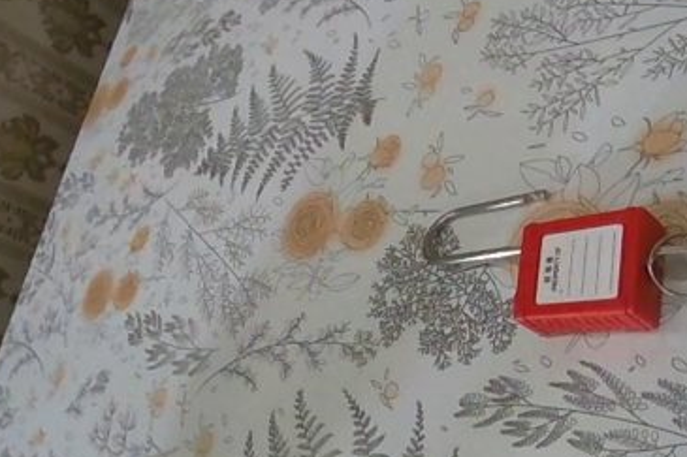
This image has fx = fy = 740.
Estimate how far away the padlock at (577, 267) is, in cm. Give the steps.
Actual span ≈ 4.2 cm
Endpoints: (567, 333), (586, 214)
Span in pixels = √((586 − 567)² + (333 − 214)²) = 121 px
Distance from the camera = focal length × actual span / span in pixels = 740 × 4.2 / 121 = 25.7 cm
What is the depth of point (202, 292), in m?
0.45
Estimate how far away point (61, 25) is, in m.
0.74
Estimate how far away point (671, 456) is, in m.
0.23
